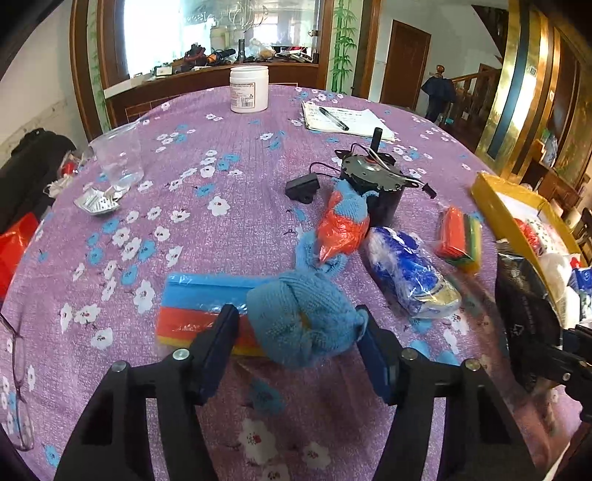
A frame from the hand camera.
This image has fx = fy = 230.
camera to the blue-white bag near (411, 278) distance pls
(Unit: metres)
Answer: I'd say 0.129 m.
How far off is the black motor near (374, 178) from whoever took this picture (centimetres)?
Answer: Close to 16.5 cm.
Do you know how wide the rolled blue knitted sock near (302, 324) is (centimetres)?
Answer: My estimate is 4.5 cm.
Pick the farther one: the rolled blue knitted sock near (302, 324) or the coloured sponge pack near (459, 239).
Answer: The coloured sponge pack is the farther one.
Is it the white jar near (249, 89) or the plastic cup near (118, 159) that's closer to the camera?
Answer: That's the plastic cup.
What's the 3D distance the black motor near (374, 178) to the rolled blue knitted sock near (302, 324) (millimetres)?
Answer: roughly 128 mm
